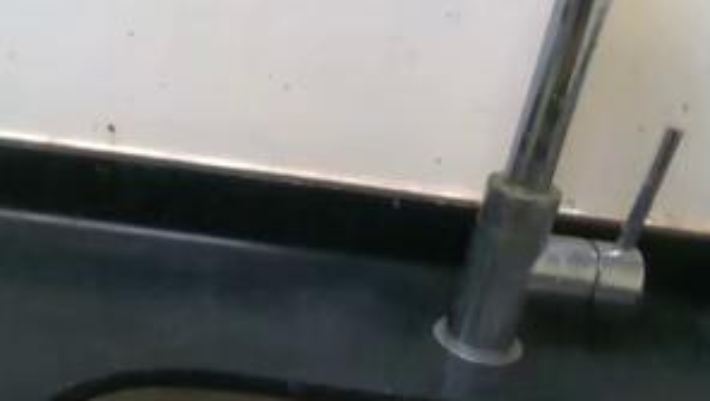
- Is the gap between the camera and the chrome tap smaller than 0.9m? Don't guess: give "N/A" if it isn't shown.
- yes
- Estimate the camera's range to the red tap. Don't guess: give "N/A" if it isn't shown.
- N/A
